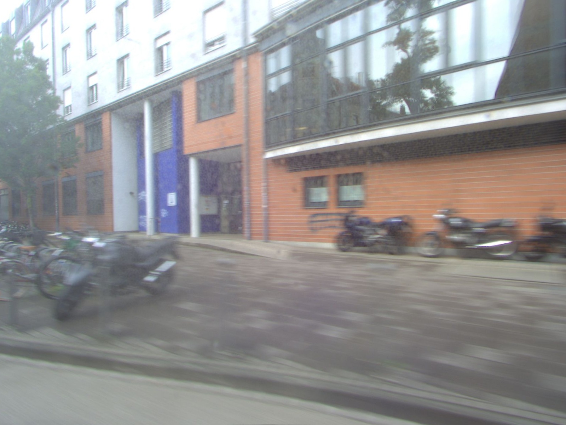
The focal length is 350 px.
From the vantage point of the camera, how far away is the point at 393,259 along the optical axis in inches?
355

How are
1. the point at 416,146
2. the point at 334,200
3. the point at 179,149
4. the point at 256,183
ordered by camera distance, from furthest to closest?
the point at 179,149 > the point at 256,183 > the point at 334,200 > the point at 416,146

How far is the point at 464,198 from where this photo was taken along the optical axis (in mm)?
9160

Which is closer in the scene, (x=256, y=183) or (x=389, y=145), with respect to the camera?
(x=389, y=145)

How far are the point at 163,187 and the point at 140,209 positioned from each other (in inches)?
136

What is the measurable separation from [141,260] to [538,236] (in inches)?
326

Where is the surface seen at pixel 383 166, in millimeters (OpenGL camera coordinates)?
(2958, 1294, -10377)

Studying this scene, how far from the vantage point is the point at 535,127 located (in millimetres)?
8342

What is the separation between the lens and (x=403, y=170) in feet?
33.0

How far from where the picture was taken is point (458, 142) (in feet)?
30.4

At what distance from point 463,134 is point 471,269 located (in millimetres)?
3699

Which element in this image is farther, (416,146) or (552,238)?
(416,146)

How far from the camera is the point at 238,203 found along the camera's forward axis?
1948 cm

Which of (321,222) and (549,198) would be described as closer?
(549,198)

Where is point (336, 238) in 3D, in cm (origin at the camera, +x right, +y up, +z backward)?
(157, -76, -1042)

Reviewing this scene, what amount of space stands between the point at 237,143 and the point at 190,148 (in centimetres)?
299

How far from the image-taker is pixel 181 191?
1691 cm

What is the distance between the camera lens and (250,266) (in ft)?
27.8

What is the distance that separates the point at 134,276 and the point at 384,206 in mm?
7409

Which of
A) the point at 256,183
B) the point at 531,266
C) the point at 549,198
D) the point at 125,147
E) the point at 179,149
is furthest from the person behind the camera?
the point at 125,147

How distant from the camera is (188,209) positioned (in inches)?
675

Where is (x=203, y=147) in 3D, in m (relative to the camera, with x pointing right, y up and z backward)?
(-3.49, 2.72, -15.07)

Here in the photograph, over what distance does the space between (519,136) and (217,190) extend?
13.4 meters
